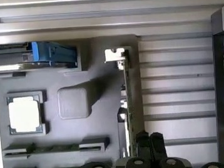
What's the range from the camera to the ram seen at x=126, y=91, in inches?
In this image, the depth of the ram seen at x=126, y=91 is roughly 11.0 in.
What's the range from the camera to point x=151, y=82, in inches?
In this image, the depth of point x=151, y=82 is roughly 14.3 in.
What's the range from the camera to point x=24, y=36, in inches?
In this image, the depth of point x=24, y=36 is roughly 14.7 in.
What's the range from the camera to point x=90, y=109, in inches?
In this image, the depth of point x=90, y=109 is roughly 9.1 in.
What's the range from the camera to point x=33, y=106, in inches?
In this image, the depth of point x=33, y=106 is roughly 14.1 in.
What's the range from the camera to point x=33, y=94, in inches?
In this image, the depth of point x=33, y=94 is roughly 14.2 in.
